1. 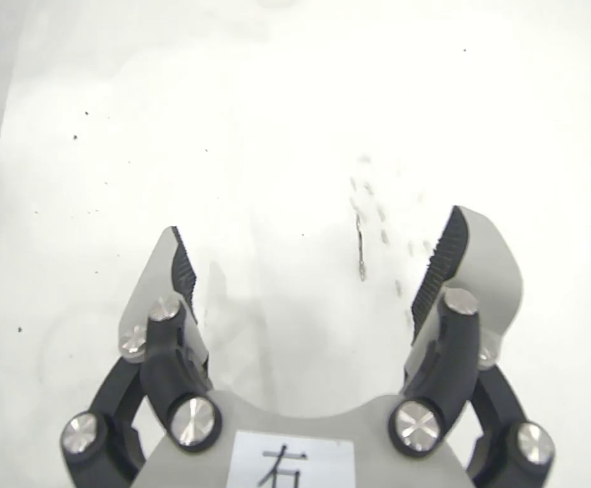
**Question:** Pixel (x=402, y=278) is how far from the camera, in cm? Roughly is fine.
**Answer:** ~17 cm

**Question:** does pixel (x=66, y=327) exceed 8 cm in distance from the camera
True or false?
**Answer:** true

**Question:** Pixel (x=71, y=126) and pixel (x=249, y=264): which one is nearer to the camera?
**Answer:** pixel (x=249, y=264)

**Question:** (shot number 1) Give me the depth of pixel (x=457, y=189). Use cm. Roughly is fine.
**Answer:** ~17 cm

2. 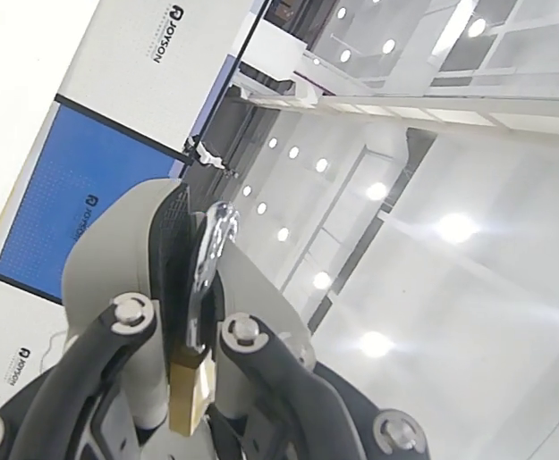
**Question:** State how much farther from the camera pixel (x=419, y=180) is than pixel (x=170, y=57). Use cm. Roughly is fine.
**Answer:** ~557 cm

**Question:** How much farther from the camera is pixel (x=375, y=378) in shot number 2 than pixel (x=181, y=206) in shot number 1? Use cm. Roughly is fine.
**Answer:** 788 cm

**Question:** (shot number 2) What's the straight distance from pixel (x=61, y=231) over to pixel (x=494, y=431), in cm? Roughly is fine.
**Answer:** ~614 cm

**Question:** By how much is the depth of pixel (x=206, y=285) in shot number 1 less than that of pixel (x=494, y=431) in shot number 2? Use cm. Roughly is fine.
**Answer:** 603 cm

